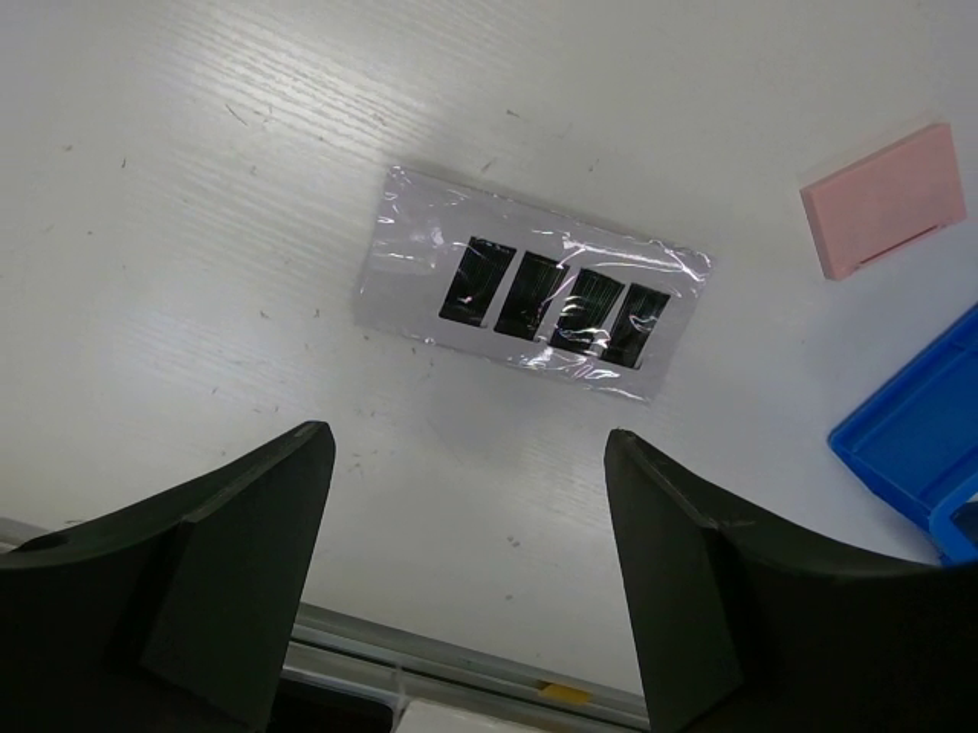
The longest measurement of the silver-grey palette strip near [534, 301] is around 6.6 in.
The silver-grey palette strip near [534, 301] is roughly 3.2 in across.
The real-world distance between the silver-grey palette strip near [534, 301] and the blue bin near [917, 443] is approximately 8.3 in.
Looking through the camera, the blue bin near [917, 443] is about 12.1 in away.
